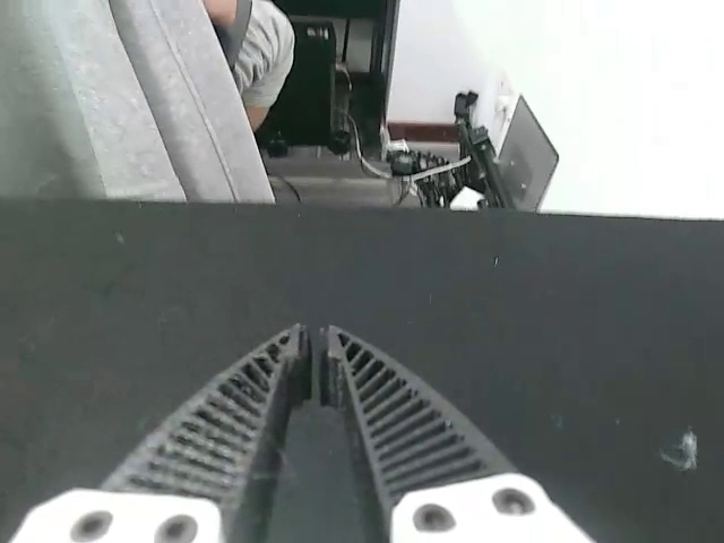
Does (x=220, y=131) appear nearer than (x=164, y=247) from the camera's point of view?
No

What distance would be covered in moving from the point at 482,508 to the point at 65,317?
27.2cm

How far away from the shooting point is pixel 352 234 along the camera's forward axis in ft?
1.086

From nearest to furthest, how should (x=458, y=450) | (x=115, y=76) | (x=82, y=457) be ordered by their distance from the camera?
(x=458, y=450)
(x=82, y=457)
(x=115, y=76)

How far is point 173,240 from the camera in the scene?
1.063 ft

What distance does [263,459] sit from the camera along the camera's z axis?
0.310ft

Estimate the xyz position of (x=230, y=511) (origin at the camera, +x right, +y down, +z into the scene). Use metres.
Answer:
(-0.019, 0.037, 0.079)

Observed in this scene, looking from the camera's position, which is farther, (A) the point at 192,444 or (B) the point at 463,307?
(B) the point at 463,307

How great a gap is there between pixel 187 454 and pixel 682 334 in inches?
11.19

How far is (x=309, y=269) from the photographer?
12.17 inches

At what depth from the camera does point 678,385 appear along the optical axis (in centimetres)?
26.1

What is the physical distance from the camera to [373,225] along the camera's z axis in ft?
1.108

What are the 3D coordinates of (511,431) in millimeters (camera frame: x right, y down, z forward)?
(74, 78, 242)

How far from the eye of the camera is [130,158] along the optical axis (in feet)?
1.493

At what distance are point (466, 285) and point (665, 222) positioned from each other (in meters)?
0.153

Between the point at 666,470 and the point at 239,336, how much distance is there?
214 mm

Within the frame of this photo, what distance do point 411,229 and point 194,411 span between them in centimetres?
25.1

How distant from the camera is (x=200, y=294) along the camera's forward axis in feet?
0.967

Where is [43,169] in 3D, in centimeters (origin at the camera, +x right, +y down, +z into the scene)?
(-28.9, -9.0, 47.8)

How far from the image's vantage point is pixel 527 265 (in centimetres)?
31.5

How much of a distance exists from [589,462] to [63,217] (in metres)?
0.336

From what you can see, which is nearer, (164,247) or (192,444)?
(192,444)

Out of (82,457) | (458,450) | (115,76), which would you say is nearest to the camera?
(458,450)
